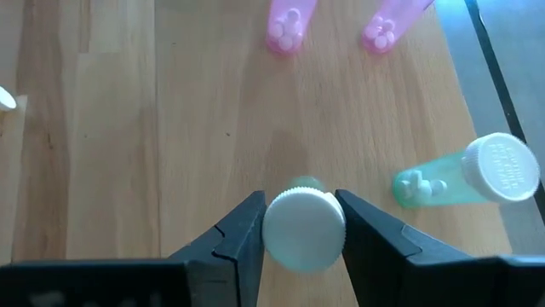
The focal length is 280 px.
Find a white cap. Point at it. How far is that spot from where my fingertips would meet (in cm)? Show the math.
Where the fingertips would meet: pixel (305, 200), depth ~ 10.9 cm
White cap: pixel (500, 166), depth ~ 10.2 cm
Forward = object depth - fingertip depth = 10.2 - 10.9 = -0.7 cm
Right of the fingertips ~ 7.2 cm
Down from the fingertips ~ -1.4 cm
Total distance = sqrt(forward**2 + right**2 + down**2) = sqrt((-0.7)**2 + 7.2**2 + (-1.4)**2) = 7.4 cm
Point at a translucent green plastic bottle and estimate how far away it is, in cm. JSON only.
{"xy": [485, 174], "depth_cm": 10.1}
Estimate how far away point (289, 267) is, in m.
0.088
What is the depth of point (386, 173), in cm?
16.4
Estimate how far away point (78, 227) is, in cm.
25.9
